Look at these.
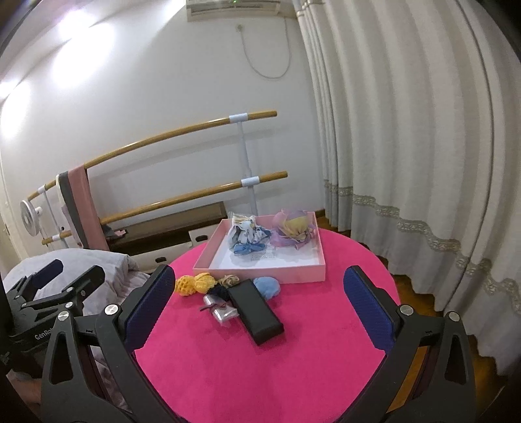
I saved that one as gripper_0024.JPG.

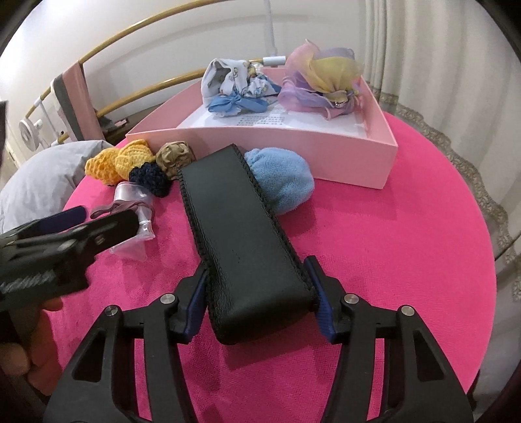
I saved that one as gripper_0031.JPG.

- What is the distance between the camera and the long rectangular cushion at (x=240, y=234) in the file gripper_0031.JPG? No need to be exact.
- 104 mm.
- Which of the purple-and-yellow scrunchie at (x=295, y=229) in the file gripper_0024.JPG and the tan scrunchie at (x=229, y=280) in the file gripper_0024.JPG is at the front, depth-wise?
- The tan scrunchie.
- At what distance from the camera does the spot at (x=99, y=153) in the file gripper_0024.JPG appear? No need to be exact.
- 1305 mm.
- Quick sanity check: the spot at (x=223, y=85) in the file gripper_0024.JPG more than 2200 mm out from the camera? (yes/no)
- No.
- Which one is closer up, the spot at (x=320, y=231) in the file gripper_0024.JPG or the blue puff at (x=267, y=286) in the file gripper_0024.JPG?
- The blue puff at (x=267, y=286) in the file gripper_0024.JPG.
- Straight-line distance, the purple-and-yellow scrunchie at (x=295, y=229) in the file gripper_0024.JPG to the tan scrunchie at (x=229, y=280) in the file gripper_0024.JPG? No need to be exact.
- 194 mm.
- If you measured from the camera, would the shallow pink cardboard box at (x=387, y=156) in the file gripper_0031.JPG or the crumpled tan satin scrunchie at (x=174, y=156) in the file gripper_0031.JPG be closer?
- The shallow pink cardboard box.
